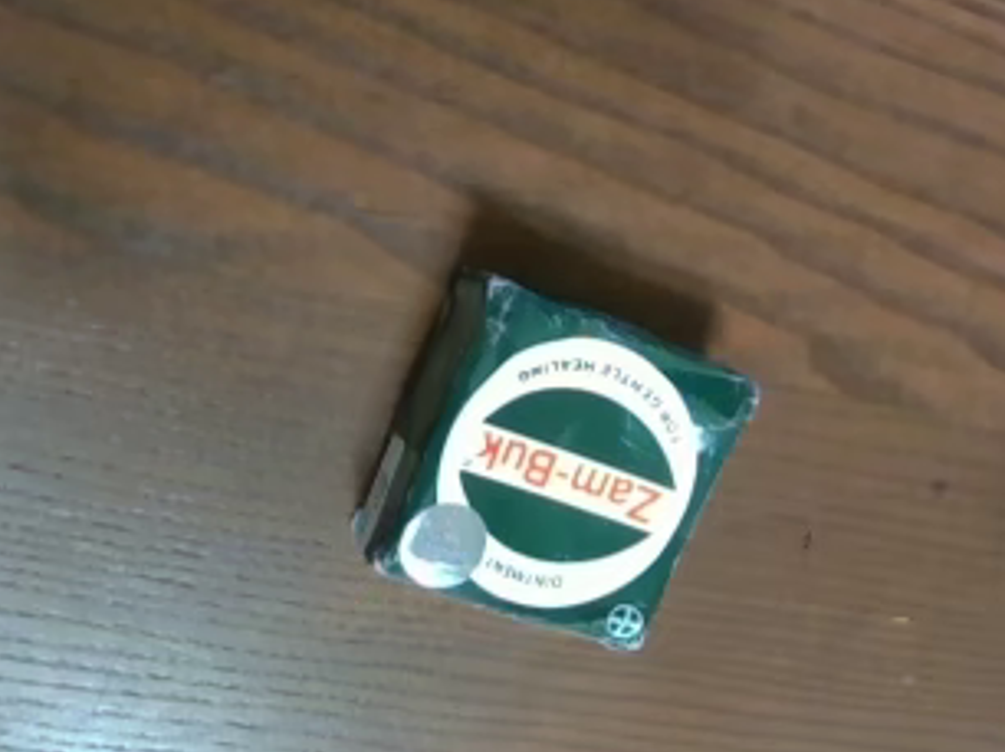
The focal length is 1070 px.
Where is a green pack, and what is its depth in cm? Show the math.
Location: (563, 425)
Edges: (398, 406), (694, 524)
Span in the image = sqrt((694 - 398)^2 + (524 - 406)^2) = 319 px
Real span ≈ 6.6 cm
Depth = focal length * real span / span in the image = 1070 * 6.6 / 319 = 22.1 cm
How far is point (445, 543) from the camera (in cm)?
21.0
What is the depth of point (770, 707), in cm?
26.9
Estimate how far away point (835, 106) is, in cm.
23.5
